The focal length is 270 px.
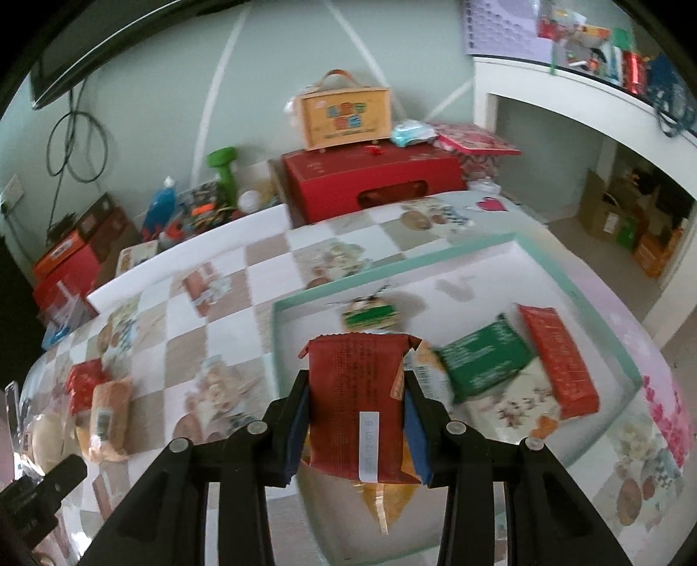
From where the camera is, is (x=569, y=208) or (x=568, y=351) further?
(x=569, y=208)

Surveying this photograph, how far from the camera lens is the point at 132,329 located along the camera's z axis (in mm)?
272

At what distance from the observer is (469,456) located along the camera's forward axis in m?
0.062

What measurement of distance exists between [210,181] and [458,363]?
0.659 m

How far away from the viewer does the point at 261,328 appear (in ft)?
0.867

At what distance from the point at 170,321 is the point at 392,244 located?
0.295m

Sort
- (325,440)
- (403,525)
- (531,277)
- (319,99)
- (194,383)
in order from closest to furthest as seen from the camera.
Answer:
(325,440) → (403,525) → (194,383) → (531,277) → (319,99)

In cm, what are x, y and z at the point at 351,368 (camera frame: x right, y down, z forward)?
(-0.1, 2.5, 10.6)

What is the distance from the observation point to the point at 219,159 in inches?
18.32

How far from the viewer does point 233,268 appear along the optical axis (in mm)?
323

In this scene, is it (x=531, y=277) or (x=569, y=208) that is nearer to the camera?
(x=531, y=277)

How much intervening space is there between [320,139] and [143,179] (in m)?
0.449

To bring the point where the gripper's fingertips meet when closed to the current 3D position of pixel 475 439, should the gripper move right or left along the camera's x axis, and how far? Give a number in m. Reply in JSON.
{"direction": "right", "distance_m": 0.036}

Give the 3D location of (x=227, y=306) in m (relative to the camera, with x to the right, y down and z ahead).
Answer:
(-0.145, -0.001, 0.286)

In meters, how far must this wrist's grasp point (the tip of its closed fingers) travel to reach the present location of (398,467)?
0.048

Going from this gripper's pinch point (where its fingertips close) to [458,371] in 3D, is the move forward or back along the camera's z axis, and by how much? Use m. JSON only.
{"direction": "forward", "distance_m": 0.048}

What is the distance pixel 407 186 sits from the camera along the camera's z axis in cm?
46.1

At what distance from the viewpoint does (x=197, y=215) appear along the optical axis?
0.486 metres

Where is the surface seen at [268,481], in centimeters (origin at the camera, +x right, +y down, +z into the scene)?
(-2.5, 5.1, 6.4)

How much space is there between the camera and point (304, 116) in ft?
1.440

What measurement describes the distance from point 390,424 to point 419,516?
0.107 meters

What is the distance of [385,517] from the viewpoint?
0.122 m

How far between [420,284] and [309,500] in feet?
0.727

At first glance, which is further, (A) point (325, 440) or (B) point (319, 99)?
(B) point (319, 99)

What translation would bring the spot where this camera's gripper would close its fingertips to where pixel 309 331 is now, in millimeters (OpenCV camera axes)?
(-42, -13, 121)

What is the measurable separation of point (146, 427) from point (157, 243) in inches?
15.24

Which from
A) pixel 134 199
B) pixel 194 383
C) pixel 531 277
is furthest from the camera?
pixel 134 199
